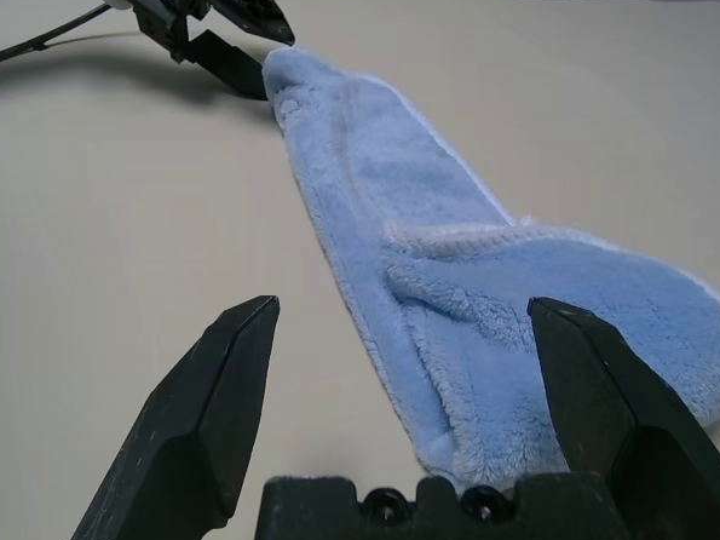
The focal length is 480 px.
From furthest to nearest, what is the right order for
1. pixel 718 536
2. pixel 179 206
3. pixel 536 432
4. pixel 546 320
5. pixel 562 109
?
pixel 562 109, pixel 179 206, pixel 536 432, pixel 546 320, pixel 718 536

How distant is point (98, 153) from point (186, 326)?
0.15m

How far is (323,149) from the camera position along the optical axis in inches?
11.82

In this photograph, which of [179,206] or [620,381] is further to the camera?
[179,206]

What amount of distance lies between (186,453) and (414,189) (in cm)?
23.7

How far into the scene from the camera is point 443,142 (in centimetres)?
33.4

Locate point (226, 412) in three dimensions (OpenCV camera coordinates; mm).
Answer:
(-24, 26, 87)

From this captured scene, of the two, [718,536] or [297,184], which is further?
[297,184]

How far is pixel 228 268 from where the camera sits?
227 millimetres

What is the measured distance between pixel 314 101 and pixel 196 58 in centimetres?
10.0

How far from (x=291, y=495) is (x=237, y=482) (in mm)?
35

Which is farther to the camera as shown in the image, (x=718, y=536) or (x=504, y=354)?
(x=504, y=354)

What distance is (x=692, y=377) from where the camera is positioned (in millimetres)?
181

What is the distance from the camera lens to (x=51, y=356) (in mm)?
177

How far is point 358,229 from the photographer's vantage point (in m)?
0.25

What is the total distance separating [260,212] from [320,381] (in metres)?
0.11

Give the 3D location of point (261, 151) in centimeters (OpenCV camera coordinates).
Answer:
(-6.4, -7.7, 31.1)

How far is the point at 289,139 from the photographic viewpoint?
314 millimetres

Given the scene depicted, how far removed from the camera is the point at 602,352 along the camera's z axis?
90 mm

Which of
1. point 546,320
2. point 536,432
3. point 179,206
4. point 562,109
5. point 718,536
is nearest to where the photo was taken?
point 718,536

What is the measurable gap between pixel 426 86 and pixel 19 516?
16.72 inches

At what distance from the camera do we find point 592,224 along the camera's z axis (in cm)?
31.5

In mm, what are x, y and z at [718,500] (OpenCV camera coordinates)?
(48, 31, 64)
